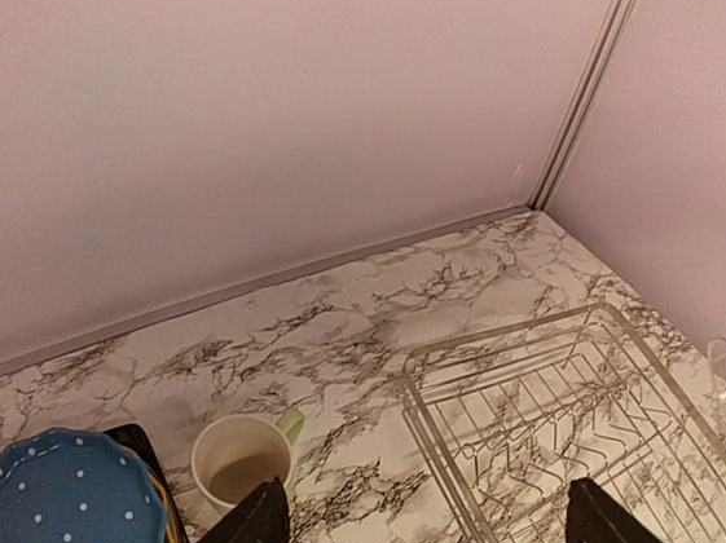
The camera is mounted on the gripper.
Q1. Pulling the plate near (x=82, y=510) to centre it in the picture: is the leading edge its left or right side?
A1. Right.

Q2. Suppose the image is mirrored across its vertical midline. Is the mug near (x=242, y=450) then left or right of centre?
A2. Right.

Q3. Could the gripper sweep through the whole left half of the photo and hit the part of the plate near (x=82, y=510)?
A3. Yes.

